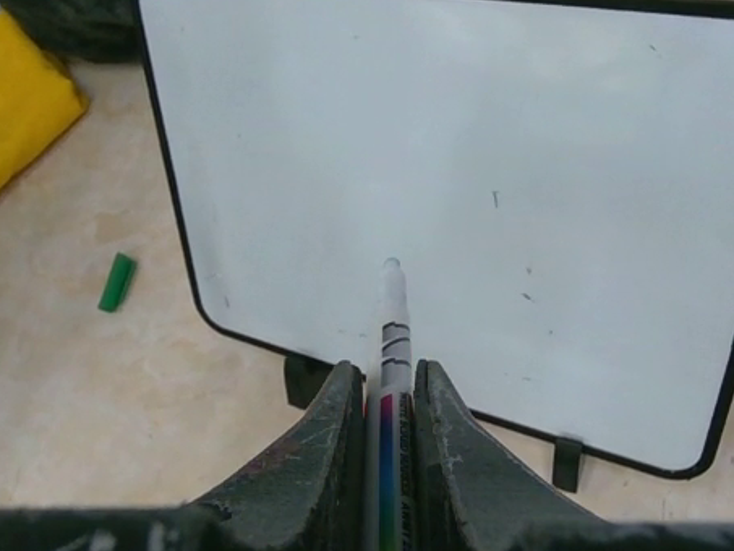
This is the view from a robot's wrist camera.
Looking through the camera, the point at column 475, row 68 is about 27 centimeters away.
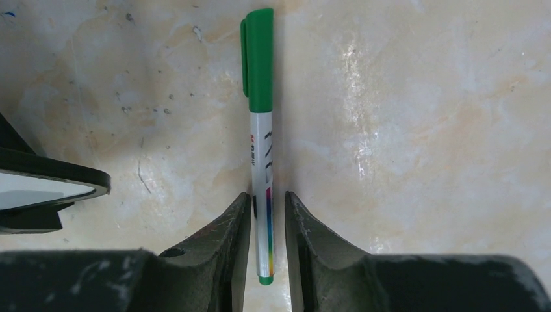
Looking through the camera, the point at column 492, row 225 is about 15 centimeters away.
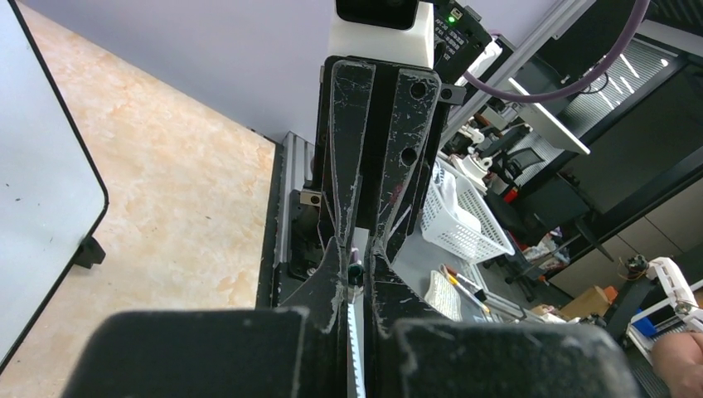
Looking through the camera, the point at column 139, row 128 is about 53 centimeters away.
